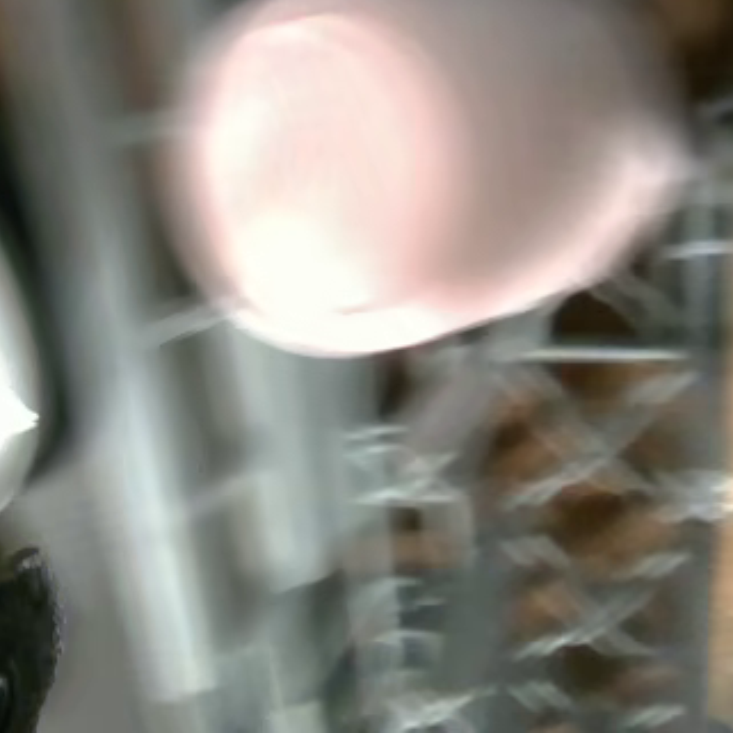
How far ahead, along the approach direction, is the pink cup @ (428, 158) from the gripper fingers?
3.0 cm

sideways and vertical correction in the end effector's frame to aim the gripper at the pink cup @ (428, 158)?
right 0.3 cm, up 4.9 cm

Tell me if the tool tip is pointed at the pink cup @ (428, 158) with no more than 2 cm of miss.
nope

